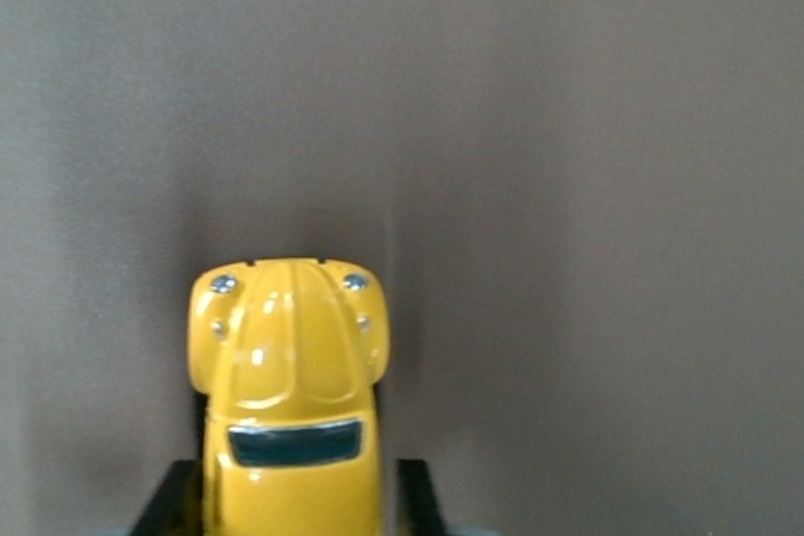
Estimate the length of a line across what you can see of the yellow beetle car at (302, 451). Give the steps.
Physical size ≈ 3.8 cm
Endpoints: (204, 451), (379, 451)
Size in the image = 379 − 204 = 175 px
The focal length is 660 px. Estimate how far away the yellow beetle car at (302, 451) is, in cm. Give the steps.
Distance = focal length × physical size / size in the image = 660 × 3.8 / 175 = 14.3 cm
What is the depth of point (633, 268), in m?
0.18
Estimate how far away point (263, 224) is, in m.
0.16
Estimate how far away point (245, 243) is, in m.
0.16
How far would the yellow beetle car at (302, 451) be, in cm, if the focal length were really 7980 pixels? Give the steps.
Distance = focal length × physical size / size in the image = 7980 × 3.8 / 175 = 173.3 cm
